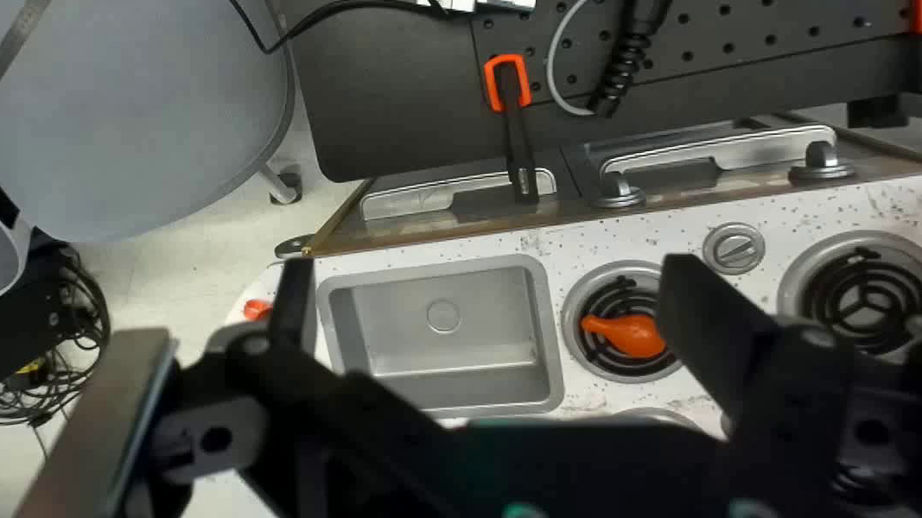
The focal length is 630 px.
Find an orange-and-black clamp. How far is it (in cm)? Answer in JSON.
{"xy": [505, 70], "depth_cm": 44.4}
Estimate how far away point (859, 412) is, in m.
0.11
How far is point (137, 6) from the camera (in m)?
0.76
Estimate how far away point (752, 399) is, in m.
0.09
